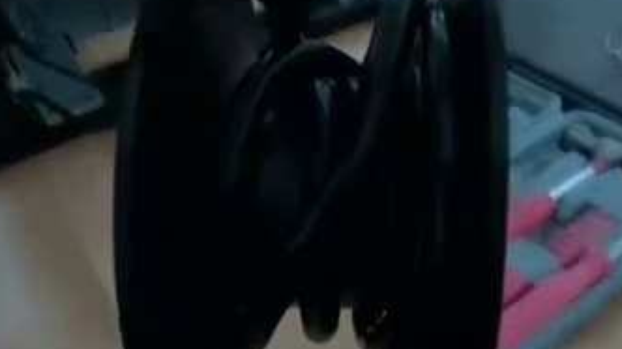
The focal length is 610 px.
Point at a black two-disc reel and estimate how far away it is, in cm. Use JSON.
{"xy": [313, 162], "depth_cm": 9.2}
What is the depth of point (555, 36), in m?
2.221
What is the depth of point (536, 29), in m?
2.282
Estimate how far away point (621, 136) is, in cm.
40.1
